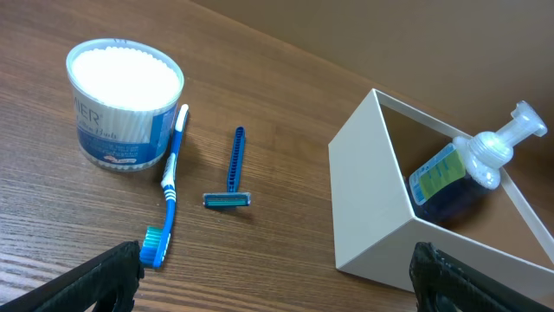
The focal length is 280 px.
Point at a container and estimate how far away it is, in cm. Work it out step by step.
Pixel: (122, 133)
Edges: (119, 39), (141, 169)
Apparent size = sqrt((141 - 119)**2 + (169 - 39)**2) = 132 px
Physical size ~ 11.0 cm
Distance from the camera = focal length * physical size / apparent size = 280 * 11.0 / 132 = 23.3 cm
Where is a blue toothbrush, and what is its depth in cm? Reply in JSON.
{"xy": [157, 239], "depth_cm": 21.6}
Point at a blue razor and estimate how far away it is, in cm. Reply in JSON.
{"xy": [218, 200], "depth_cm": 25.6}
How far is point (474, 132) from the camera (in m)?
0.710
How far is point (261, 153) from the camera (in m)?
0.336
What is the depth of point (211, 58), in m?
0.427
